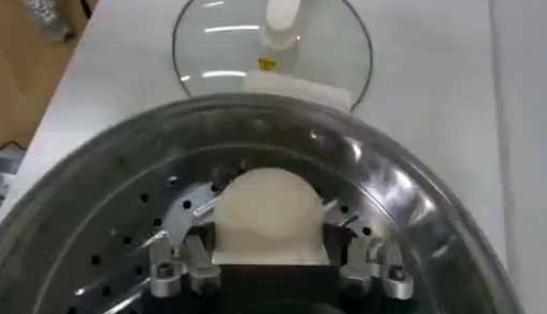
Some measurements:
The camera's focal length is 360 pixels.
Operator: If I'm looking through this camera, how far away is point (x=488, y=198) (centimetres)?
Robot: 47.4 cm.
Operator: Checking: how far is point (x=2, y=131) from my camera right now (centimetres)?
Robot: 121.4 cm.
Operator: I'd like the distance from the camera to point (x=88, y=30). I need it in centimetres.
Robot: 50.4 cm.
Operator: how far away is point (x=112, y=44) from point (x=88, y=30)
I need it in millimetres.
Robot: 49 mm.
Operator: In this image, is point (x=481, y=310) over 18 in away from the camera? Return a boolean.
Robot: False
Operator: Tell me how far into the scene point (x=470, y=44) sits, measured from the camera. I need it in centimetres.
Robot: 57.0 cm.
